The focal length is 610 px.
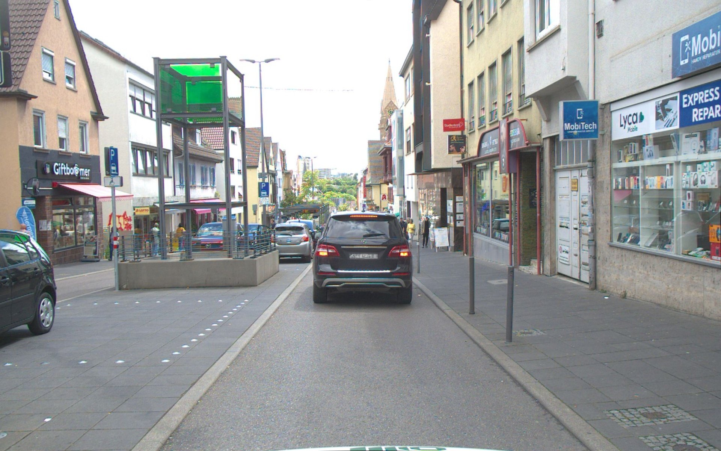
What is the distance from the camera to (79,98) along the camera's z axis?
2784 centimetres

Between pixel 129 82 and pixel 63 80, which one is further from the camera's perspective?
pixel 129 82

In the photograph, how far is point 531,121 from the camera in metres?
15.6

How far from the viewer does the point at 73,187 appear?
25940mm

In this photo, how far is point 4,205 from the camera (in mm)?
22842

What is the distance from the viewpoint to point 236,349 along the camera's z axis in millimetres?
7217

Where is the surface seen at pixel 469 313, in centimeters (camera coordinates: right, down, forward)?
(172, 146, 1014)

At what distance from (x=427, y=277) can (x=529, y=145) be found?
446 centimetres

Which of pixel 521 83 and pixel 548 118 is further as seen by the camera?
pixel 521 83

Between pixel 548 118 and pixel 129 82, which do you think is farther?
pixel 129 82

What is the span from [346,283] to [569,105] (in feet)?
16.8

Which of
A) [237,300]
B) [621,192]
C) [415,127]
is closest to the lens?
[621,192]

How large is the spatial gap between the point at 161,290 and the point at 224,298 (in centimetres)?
265

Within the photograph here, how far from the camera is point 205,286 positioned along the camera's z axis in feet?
47.3

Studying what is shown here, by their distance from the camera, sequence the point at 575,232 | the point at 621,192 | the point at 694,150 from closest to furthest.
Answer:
the point at 694,150 → the point at 621,192 → the point at 575,232

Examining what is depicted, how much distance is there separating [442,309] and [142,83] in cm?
3093

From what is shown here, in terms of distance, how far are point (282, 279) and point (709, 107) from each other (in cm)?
1124

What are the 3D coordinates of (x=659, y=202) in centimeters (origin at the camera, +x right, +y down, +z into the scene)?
(483, -30, 999)

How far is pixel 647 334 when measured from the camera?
24.5 ft

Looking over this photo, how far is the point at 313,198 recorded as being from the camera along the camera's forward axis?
6330 centimetres

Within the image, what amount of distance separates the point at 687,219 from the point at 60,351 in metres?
8.62

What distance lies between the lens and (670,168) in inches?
360

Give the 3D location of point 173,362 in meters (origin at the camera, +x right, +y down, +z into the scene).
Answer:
(-2.11, 1.47, 6.63)
